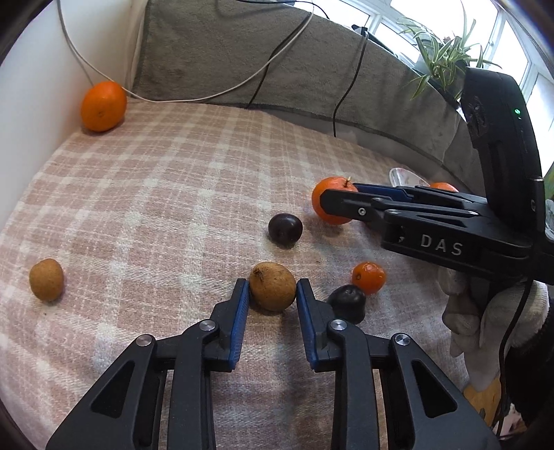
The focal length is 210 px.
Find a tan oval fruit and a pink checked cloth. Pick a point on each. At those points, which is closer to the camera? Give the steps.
Tan oval fruit: pixel (272, 281), depth ~ 11.2 cm
Pink checked cloth: pixel (152, 213), depth ~ 13.5 cm
Comparison: 11.2 < 13.5
Closer to the camera: tan oval fruit
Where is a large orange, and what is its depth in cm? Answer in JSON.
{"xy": [108, 114], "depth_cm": 16.1}
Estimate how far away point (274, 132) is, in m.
0.268
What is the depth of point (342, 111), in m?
0.319
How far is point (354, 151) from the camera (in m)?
0.322
